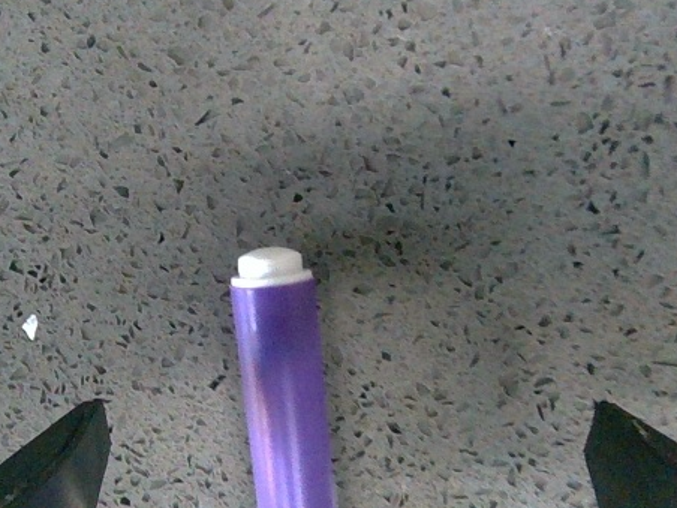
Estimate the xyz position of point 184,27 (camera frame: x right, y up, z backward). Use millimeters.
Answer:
(-30, 43, -116)

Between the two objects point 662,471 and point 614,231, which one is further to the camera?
point 614,231

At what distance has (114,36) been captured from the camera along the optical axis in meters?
0.116

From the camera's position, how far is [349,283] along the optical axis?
0.118m

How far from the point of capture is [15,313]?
11.9 cm

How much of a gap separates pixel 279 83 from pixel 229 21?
1.5cm

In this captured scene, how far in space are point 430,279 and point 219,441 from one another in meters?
0.054

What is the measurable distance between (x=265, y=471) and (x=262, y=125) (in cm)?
6.6

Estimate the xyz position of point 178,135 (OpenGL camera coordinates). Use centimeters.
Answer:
(-3.1, 2.3, -11.6)

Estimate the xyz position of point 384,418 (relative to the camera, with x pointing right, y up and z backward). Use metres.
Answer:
(0.009, -0.033, -0.119)

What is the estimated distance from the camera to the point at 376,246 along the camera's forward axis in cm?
11.7

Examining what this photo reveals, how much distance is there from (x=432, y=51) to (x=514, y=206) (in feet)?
0.107

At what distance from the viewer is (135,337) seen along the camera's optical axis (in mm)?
119

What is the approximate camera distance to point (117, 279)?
11.8cm

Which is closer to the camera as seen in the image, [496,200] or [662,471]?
[662,471]

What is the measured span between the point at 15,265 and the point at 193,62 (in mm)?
55

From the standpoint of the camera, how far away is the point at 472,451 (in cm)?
11.9

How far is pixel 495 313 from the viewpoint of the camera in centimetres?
11.8

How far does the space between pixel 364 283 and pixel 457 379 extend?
0.026 metres

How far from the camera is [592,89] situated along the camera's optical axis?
0.382ft
